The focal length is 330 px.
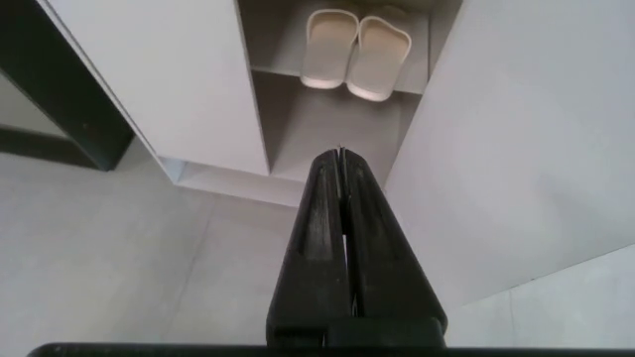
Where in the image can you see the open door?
[525, 149]

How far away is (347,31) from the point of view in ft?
1.912

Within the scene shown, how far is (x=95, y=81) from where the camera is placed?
31.28 inches

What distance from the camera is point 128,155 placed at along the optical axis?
91.3 centimetres

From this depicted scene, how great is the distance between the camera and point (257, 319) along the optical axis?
0.756 metres
